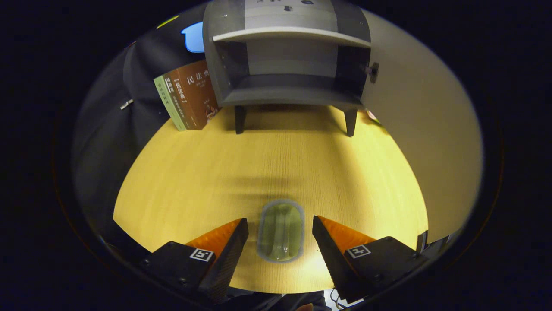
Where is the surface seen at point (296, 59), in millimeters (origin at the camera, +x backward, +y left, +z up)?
(-387, -64, 428)

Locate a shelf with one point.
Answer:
(293, 35)

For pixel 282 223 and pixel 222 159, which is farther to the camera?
pixel 222 159

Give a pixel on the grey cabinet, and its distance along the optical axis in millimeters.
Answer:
(286,93), 290 millimeters

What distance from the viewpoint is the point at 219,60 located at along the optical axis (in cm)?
21.7

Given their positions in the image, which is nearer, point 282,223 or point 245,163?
point 282,223

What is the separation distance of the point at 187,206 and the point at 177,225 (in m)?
0.06

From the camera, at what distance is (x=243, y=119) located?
1.163ft

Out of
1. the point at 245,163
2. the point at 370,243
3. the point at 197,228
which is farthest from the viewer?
the point at 245,163

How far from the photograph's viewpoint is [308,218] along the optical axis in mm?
220

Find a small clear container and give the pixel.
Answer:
(280, 232)

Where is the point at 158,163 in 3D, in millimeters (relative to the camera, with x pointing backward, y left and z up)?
(-333, 388, -10)

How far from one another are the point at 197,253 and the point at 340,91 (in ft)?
1.41

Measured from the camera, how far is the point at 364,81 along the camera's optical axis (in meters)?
0.23

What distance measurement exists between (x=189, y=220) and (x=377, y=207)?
0.38m

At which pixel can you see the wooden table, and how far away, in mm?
[181,181], 287 mm

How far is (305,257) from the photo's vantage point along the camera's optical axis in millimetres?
177

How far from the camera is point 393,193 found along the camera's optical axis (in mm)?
223

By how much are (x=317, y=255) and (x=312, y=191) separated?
0.14 meters

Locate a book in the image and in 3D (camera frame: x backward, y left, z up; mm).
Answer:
(189, 97), at (-314, 262, 214)

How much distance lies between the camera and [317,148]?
0.32 metres

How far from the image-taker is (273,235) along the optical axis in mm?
202
